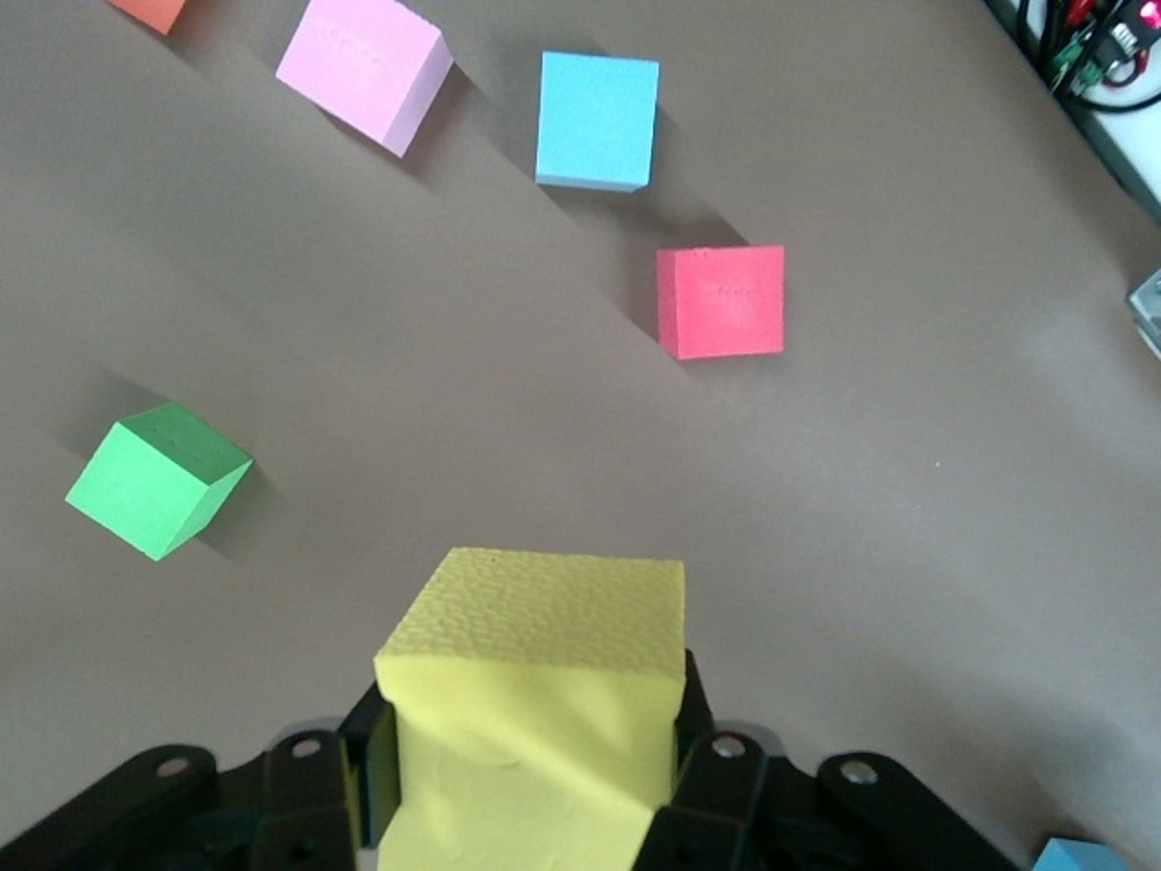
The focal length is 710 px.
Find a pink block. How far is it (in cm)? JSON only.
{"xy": [365, 58], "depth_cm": 34.9}
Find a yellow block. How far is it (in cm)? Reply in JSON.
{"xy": [530, 672], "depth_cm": 12.6}
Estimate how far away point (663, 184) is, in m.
0.43
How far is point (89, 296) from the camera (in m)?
0.43
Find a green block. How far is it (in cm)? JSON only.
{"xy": [164, 472], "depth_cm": 39.8}
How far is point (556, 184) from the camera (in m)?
0.42
